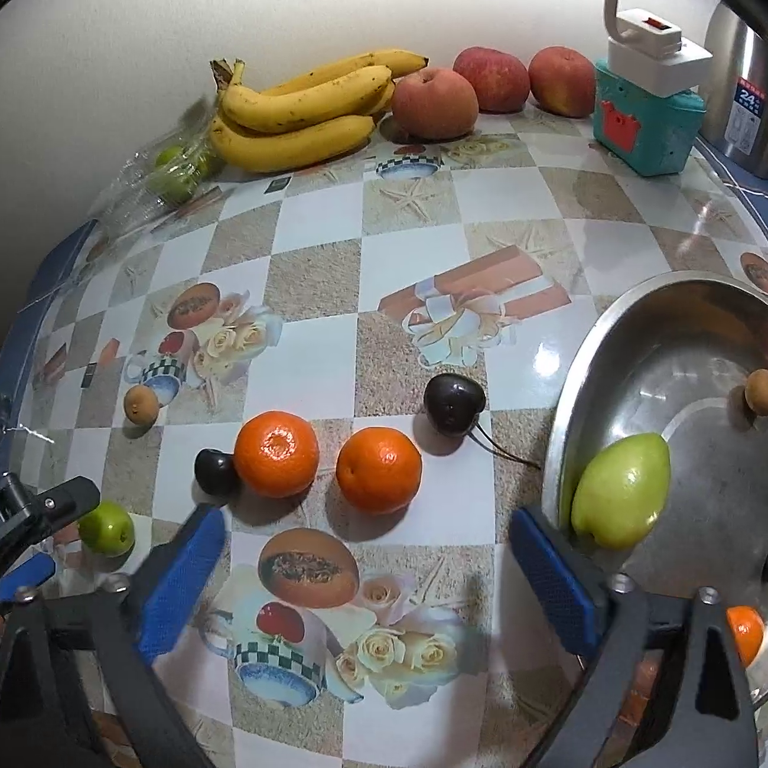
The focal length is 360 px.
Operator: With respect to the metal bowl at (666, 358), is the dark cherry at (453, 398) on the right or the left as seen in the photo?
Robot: left
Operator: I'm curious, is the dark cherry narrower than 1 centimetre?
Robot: no
